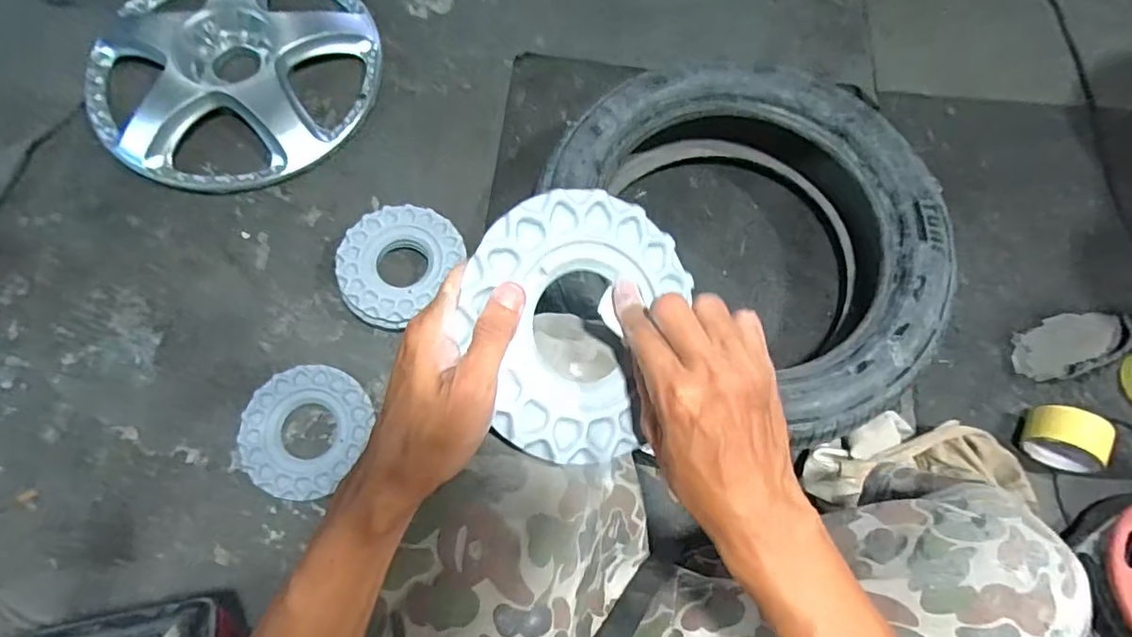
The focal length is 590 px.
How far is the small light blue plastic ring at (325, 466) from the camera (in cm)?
75.6
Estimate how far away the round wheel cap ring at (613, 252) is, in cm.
36.9
